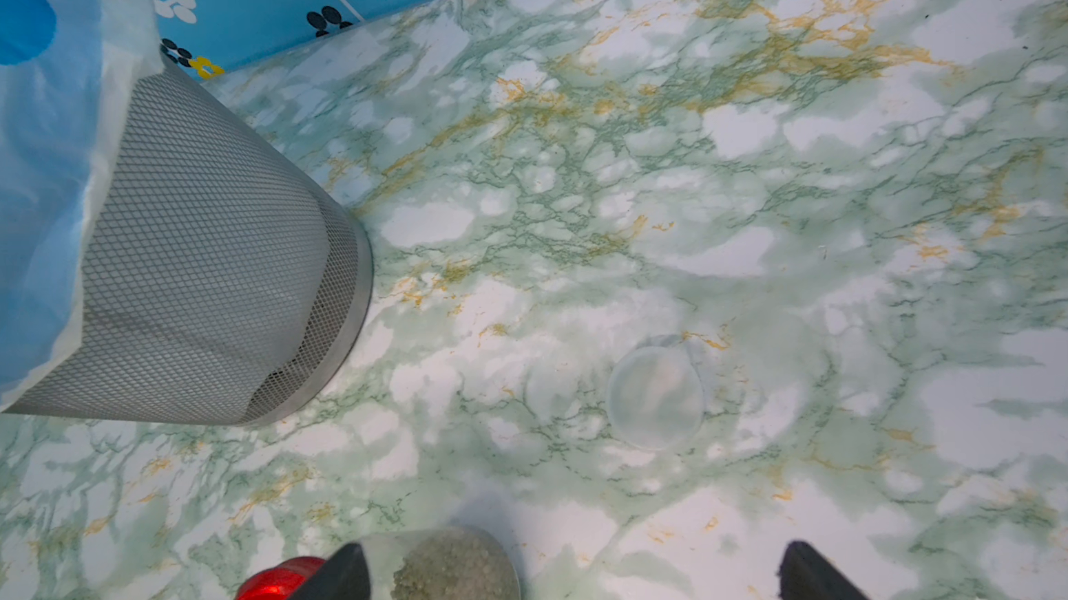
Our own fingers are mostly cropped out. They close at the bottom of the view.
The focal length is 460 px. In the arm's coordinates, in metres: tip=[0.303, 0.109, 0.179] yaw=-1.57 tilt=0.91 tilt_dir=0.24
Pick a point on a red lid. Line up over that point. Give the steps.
Red lid: pixel (268, 588)
Spot straight below the gripper: (658, 539)
Offset right in the image: about -0.113 m
Offset up in the image: about -0.012 m
Image right, in the arm's axes = (cos(yaw), sin(yaw)) = (cos(-1.57), sin(-1.57)) = (0.001, -1.000)
Image up, in the arm's axes = (-sin(yaw), cos(yaw)) = (1.000, 0.001)
Move = offset right * image right + offset up * image up = -0.113 * (0.001, -1.000) + (-0.012) * (1.000, 0.001) = (-0.012, 0.113) m
Goal = tip + move = (0.303, 0.109) + (-0.012, 0.113) = (0.291, 0.222) m
Distance to move = sqrt((-0.012)^2 + 0.113^2) = 0.114 m
Lined up already (within 0.02 m)? 0.114 >= 0.02, so no
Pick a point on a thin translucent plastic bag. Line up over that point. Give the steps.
Thin translucent plastic bag: pixel (15, 18)
Spot straight below the gripper: (658, 539)
Offset right in the image: about -0.155 m
Offset up in the image: about 0.136 m
Image right, in the arm's axes = (cos(yaw), sin(yaw)) = (cos(-1.57), sin(-1.57)) = (0.001, -1.000)
Image up, in the arm's axes = (-sin(yaw), cos(yaw)) = (1.000, 0.001)
Move = offset right * image right + offset up * image up = -0.155 * (0.001, -1.000) + 0.136 * (1.000, 0.001) = (0.136, 0.155) m
Goal = tip + move = (0.303, 0.109) + (0.136, 0.155) = (0.439, 0.264) m
Distance to move = sqrt(0.136^2 + 0.155^2) = 0.206 m
Lined up already (within 0.02 m)? 0.206 >= 0.02, so no
